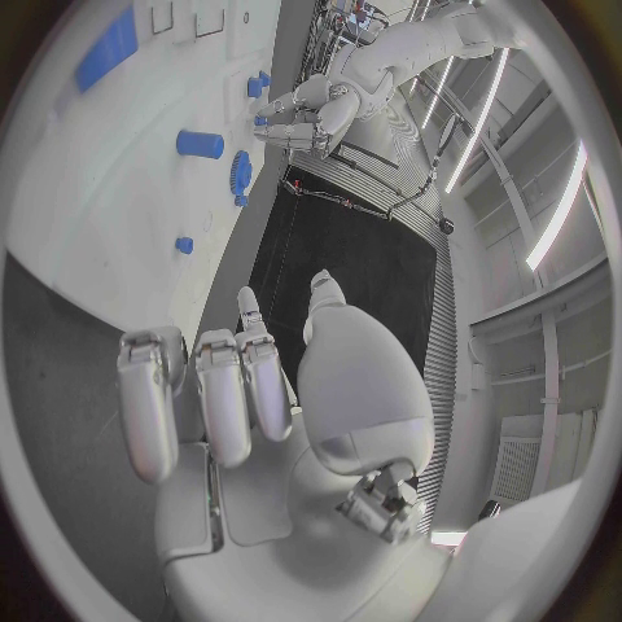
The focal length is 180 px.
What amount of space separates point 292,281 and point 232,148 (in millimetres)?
920

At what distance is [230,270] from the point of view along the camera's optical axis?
1.260 ft

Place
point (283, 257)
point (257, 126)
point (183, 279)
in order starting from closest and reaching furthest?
point (183, 279) → point (257, 126) → point (283, 257)

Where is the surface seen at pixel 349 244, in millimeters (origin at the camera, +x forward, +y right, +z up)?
(1186, 312, 383)

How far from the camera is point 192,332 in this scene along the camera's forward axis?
0.241m

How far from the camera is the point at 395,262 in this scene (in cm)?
122.5

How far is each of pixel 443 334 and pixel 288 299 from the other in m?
1.438

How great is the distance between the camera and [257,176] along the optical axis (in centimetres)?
38.4

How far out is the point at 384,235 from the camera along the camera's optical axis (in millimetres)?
1228

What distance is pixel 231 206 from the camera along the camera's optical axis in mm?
277

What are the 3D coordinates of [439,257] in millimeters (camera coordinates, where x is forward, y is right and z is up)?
(1407, 1345, 434)

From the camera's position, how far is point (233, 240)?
13.97 inches

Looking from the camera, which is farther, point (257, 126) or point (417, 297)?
point (417, 297)

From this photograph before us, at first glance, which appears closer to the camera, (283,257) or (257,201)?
(257,201)

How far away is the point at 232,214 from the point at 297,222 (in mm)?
930

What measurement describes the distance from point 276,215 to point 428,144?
2.533 metres

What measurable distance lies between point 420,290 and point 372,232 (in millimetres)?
557

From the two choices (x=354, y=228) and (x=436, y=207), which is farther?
(x=436, y=207)

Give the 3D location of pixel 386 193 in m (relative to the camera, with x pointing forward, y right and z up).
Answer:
(1.174, 0.644, 0.746)

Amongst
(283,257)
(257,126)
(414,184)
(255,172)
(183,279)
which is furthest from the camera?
(414,184)

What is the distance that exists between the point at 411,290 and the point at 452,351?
757 mm

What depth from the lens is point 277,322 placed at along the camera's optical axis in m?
1.089

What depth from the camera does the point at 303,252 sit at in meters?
1.145
